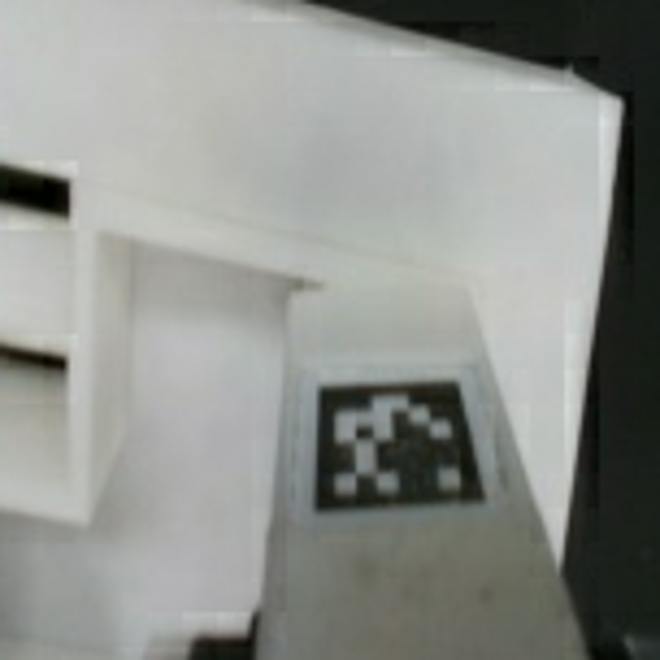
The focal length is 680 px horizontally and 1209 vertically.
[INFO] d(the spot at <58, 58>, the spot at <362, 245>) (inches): 2.1
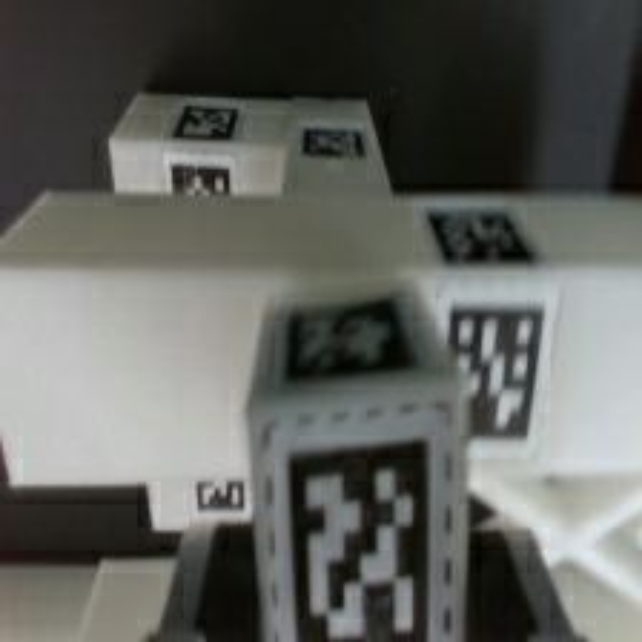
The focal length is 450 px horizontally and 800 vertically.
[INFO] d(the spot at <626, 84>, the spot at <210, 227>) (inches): 6.7
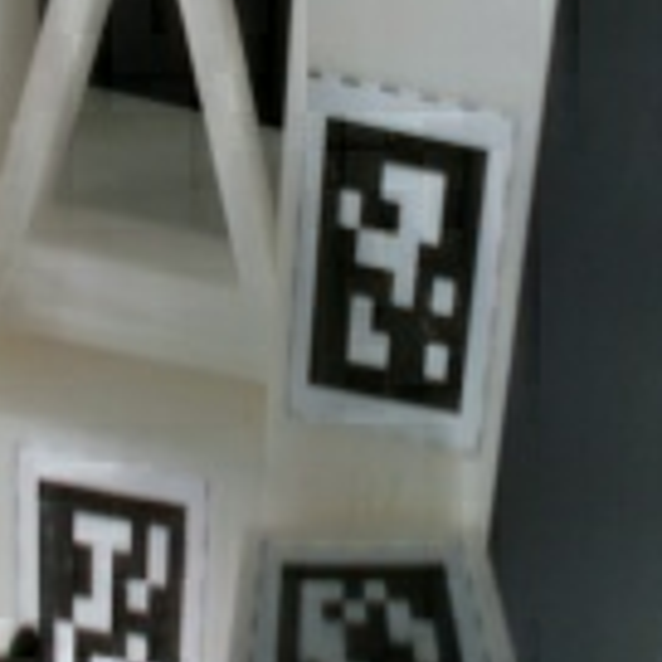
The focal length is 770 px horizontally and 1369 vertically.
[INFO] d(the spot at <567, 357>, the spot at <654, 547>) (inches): 1.7
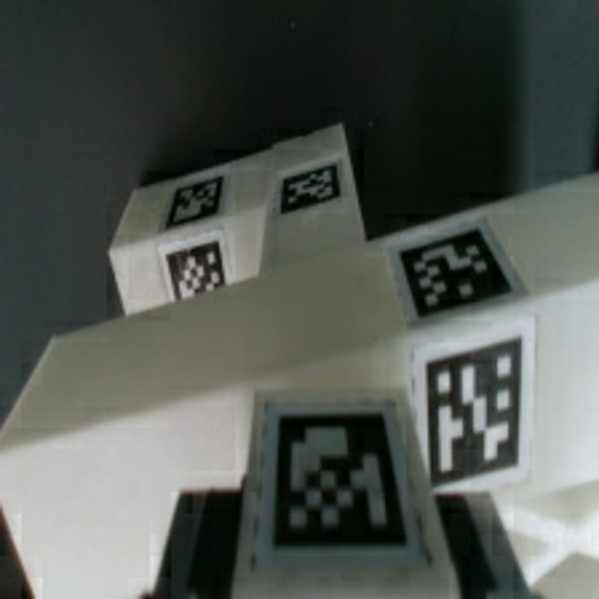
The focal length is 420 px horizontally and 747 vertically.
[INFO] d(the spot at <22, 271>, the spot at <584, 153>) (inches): 9.8
